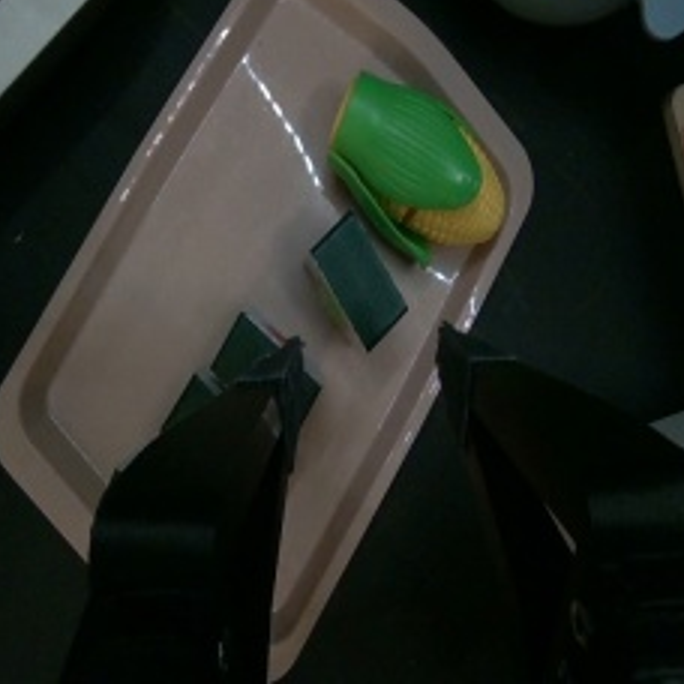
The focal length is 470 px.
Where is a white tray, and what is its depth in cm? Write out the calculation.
Pixel: (217, 214)
Opposite edges: (108, 201), (436, 388)
Span in the image = √((436 - 108)² + (388 - 201)²) = 378 px
Physical span ≈ 15.3 cm
Depth = focal length × physical span / span in the image = 470 × 15.3 / 378 = 19.0 cm
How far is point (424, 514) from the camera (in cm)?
21.6
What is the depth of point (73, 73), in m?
0.206
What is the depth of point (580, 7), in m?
0.189
